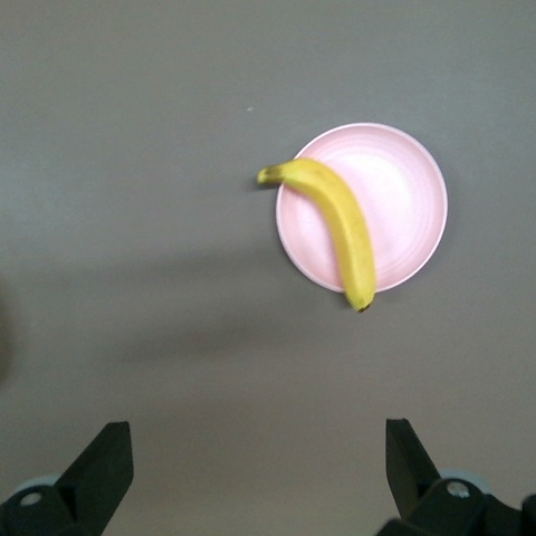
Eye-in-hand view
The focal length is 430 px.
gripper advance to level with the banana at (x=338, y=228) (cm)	34
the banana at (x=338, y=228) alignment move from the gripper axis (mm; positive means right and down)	[73, -68]
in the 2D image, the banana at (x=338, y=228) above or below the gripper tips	above
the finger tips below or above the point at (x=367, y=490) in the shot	above
